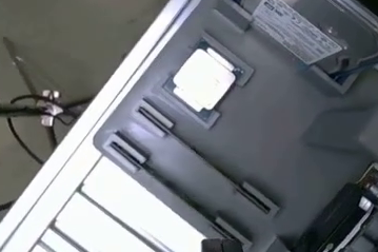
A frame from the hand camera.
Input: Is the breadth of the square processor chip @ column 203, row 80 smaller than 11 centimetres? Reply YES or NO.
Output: YES.
